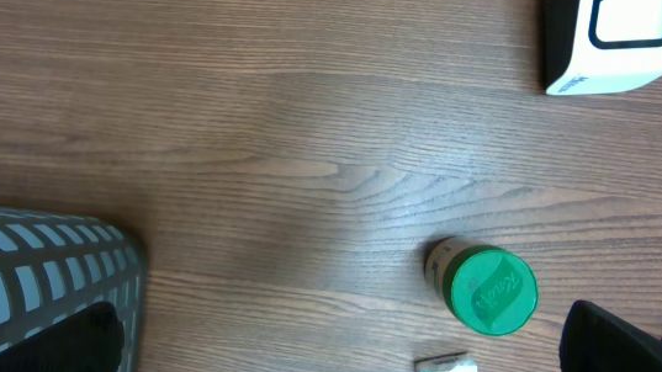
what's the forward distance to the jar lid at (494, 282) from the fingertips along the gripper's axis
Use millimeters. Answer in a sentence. The fingertips would draw even with the jar lid at (494, 282) after a forward move of 165 millimeters.
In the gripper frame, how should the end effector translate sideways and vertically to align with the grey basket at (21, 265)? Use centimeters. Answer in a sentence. To center the grey basket at (21, 265) on the tool axis, the gripper moves 15 centimeters left and 5 centimeters down.
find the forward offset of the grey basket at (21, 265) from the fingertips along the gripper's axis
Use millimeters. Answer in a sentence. The forward distance from the fingertips along the approach axis to the grey basket at (21, 265) is 91 millimeters.
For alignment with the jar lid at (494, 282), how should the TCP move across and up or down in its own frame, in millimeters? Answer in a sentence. The in-plane displacement from the gripper axis to the jar lid at (494, 282) amounts to 133 millimeters right and 124 millimeters down.
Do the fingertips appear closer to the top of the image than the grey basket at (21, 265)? No.
